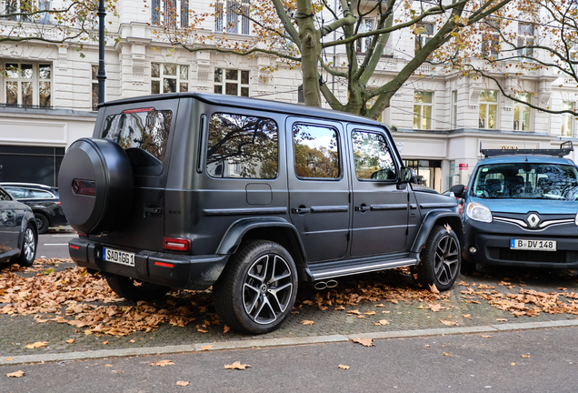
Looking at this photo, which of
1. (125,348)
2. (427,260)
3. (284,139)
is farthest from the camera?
(427,260)

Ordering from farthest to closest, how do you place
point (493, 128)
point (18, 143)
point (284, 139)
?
point (493, 128), point (18, 143), point (284, 139)

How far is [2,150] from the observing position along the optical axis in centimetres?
2298

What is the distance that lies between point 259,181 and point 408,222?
2.33 meters

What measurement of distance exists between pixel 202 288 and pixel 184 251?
37 cm

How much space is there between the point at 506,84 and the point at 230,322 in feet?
95.6

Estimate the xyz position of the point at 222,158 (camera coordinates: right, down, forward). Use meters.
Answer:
(-0.57, -0.32, 4.64)

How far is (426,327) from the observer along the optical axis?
5.22 m

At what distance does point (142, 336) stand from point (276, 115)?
7.62ft

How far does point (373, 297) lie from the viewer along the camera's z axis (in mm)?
6492

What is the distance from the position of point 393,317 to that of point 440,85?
27101mm

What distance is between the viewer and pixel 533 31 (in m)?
29.5

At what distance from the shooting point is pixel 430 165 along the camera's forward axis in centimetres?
3080

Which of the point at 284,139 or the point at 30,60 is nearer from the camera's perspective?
the point at 284,139

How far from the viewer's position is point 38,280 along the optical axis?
23.6 ft

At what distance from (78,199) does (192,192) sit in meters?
1.08

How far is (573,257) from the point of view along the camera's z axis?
7.23 m

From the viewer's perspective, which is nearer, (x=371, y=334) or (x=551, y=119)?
(x=371, y=334)

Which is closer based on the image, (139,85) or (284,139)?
(284,139)

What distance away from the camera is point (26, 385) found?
3582 mm

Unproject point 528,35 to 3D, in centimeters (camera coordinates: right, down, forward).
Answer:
(1240, -835, 2828)

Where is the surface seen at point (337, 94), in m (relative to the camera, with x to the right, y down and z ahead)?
(2.50, -5.27, 28.14)

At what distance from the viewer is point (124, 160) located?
4.67 meters
